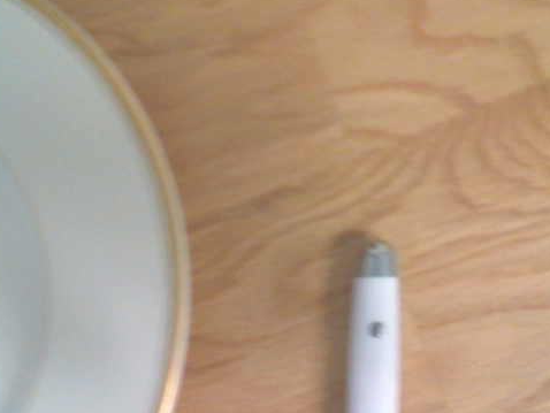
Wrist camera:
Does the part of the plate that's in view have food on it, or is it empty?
The part of the plate in view is empty.
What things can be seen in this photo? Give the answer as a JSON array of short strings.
["white plate with a gold rim", "white handle with a metal end", "wooden surface"]
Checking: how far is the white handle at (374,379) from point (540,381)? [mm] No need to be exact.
My estimate is 58 millimeters.
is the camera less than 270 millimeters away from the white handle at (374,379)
yes
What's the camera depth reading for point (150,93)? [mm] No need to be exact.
About 247 millimeters.
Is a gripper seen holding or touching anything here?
No gripper is visible in the photo, so it can't be seen holding or touching anything.
